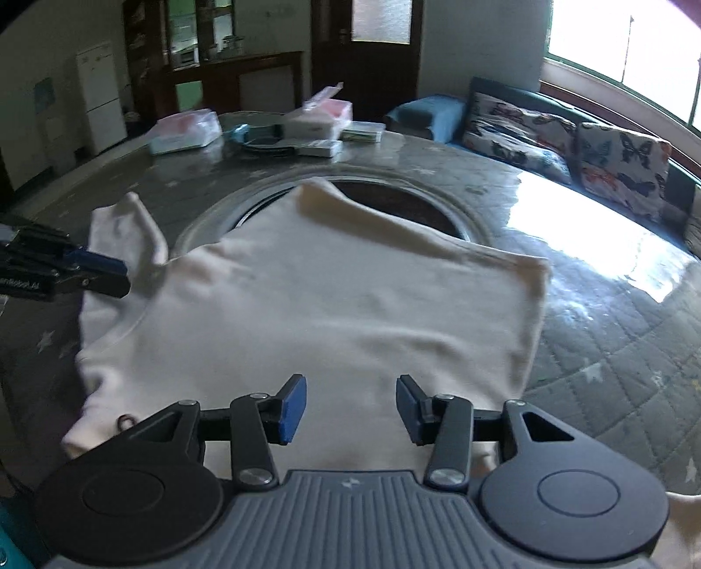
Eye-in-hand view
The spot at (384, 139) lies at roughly 0.511 metres from the camera.
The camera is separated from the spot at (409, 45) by 1.678 metres.
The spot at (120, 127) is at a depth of 2.808 metres.
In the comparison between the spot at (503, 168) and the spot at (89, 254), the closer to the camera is the spot at (89, 254).
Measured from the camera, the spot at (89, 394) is 0.159 metres away.
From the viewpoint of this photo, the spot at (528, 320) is 0.219 metres away.
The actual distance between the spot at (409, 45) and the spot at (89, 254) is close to 2.366 metres.
